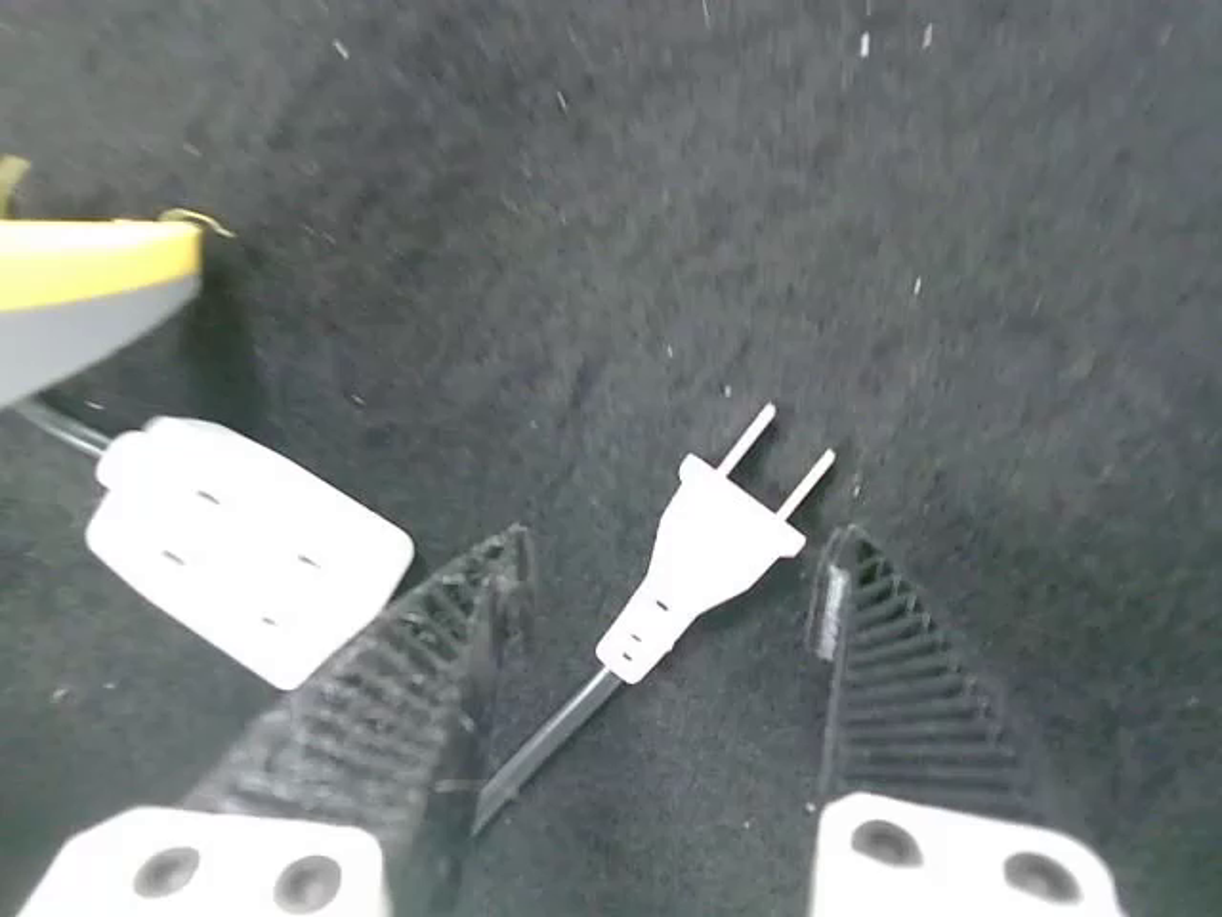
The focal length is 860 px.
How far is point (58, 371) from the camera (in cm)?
12.4
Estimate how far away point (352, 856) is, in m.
0.073
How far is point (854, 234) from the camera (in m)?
0.156
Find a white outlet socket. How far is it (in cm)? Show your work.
Pixel: (251, 547)
Opposite edges: (184, 625), (289, 458)
Size in the image = √((289 - 184)² + (625 - 458)²) = 197 px
Physical size ≈ 3.4 cm
Distance = focal length × physical size / size in the image = 860 × 3.4 / 197 = 14.8 cm
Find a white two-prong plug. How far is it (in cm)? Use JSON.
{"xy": [716, 551], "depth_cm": 15.6}
